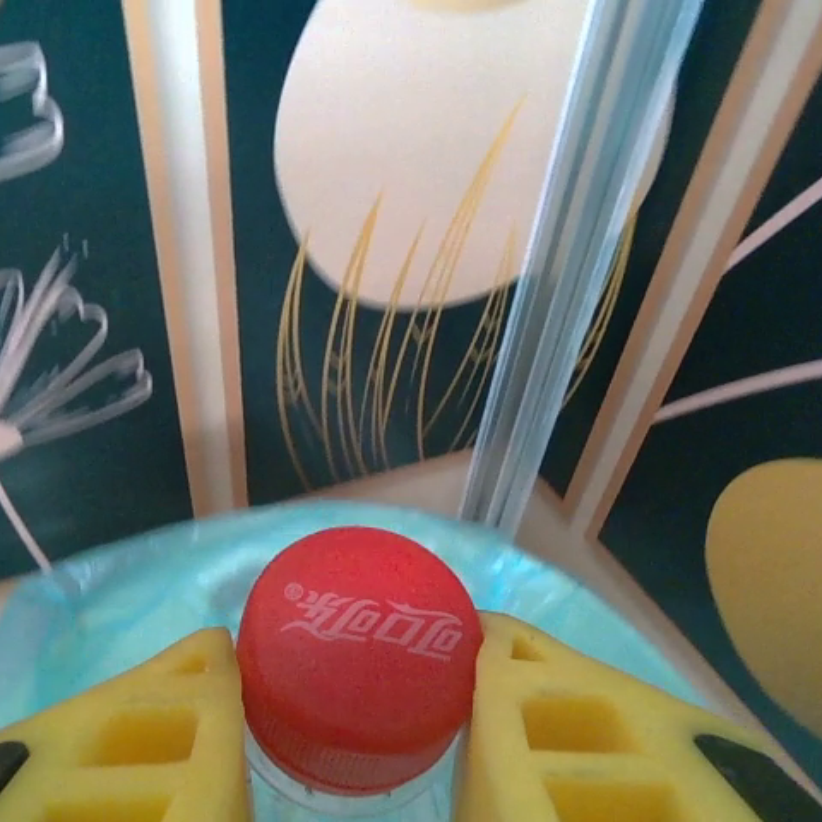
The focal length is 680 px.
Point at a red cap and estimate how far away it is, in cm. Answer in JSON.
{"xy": [360, 625], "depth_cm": 8.1}
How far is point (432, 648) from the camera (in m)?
0.08
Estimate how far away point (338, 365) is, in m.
0.47
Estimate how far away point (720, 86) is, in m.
0.35
